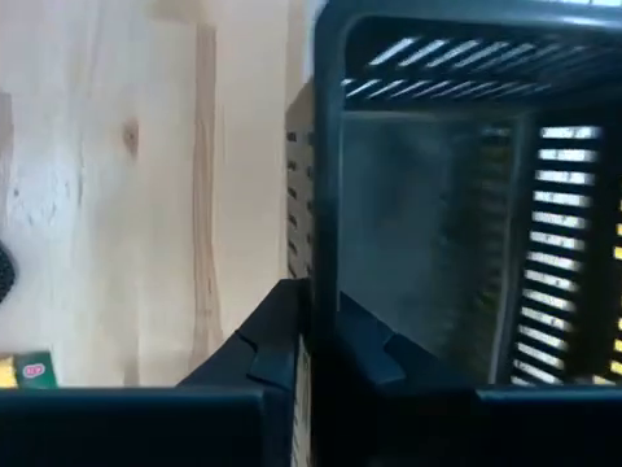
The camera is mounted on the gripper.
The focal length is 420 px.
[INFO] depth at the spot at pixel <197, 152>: 25cm
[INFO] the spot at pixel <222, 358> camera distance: 7cm
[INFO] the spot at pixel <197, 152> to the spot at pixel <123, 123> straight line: 4cm
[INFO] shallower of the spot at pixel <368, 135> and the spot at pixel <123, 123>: The spot at pixel <368, 135>
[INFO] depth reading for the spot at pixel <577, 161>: 18cm
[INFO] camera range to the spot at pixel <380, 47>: 10cm
